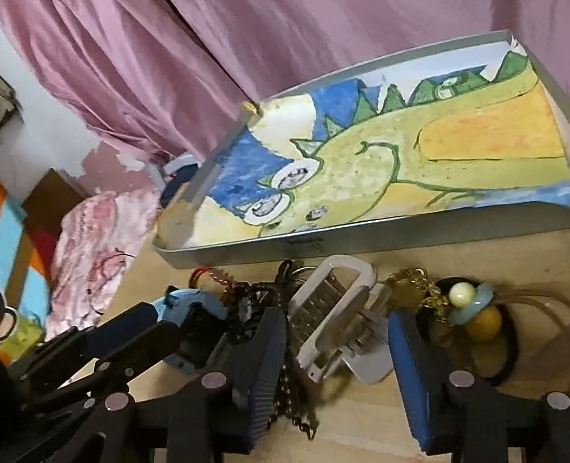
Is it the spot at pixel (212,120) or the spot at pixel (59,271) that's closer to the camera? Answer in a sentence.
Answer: The nearer one is the spot at pixel (212,120).
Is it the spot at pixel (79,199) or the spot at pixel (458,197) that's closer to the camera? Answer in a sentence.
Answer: The nearer one is the spot at pixel (458,197).
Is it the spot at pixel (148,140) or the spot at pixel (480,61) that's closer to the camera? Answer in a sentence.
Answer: The nearer one is the spot at pixel (480,61).
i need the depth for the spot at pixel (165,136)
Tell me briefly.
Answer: 116.4 cm, roughly.
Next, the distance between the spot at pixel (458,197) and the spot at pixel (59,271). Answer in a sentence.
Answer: It comes to 213.5 cm.
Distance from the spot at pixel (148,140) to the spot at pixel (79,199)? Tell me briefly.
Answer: 148.9 cm
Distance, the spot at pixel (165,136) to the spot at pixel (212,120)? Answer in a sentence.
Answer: It's about 43.1 cm.
